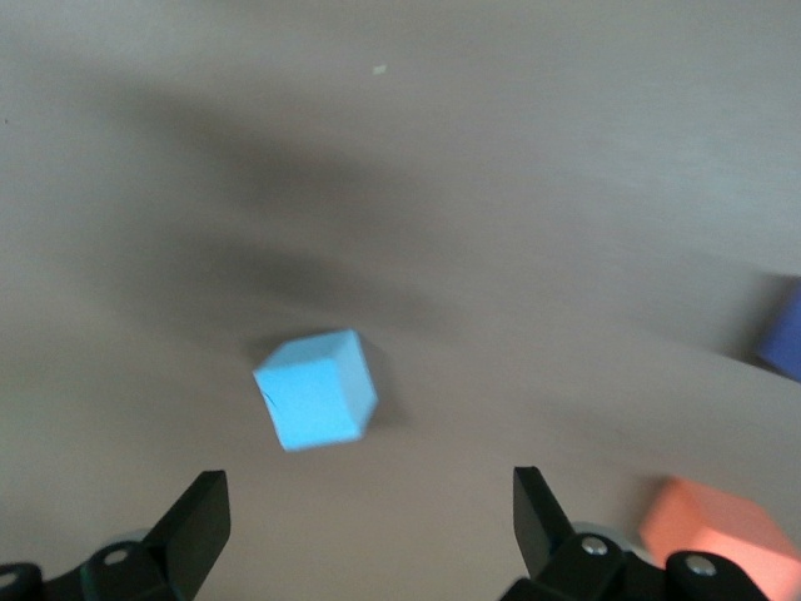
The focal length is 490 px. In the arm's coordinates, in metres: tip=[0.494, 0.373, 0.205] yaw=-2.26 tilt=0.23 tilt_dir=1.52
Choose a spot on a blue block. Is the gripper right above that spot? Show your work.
Blue block: at (780, 349)
Where the gripper would land: (437, 314)
Error right in the picture ≈ 0.225 m
Error up in the picture ≈ -0.010 m
Picture right, in the arm's axes = (cos(yaw), sin(yaw)) = (cos(-2.26), sin(-2.26)) = (-0.636, -0.772)
Picture up, in the arm's axes = (-sin(yaw), cos(yaw)) = (0.772, -0.636)
Move = error right × picture right + error up × picture up = 0.225 × (-0.636, -0.772) + (-0.010) × (0.772, -0.636) = (-0.151, -0.167) m
Target = tip + move = (0.494, 0.373) + (-0.151, -0.167) = (0.343, 0.206) m
Distance to move = √((-0.151)² + (-0.167)²) = 0.225 m
Lined up (within 0.02 m)? 0.225 ≥ 0.02, so no
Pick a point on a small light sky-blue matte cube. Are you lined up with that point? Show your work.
Small light sky-blue matte cube: at (316, 385)
Where the gripper would land: (437, 314)
Error right in the picture ≈ -0.073 m
Error up in the picture ≈ -0.033 m
Picture right, in the arm's axes = (cos(yaw), sin(yaw)) = (cos(-2.26), sin(-2.26)) = (-0.636, -0.772)
Picture up, in the arm's axes = (-sin(yaw), cos(yaw)) = (0.772, -0.636)
Move = error right × picture right + error up × picture up = -0.073 × (-0.636, -0.772) + (-0.033) × (0.772, -0.636) = (0.021, 0.077) m
Target = tip + move = (0.494, 0.373) + (0.021, 0.077) = (0.515, 0.450) m
Distance to move = √(0.021² + 0.077²) = 0.080 m
Lined up (within 0.02 m)? 0.080 ≥ 0.02, so no
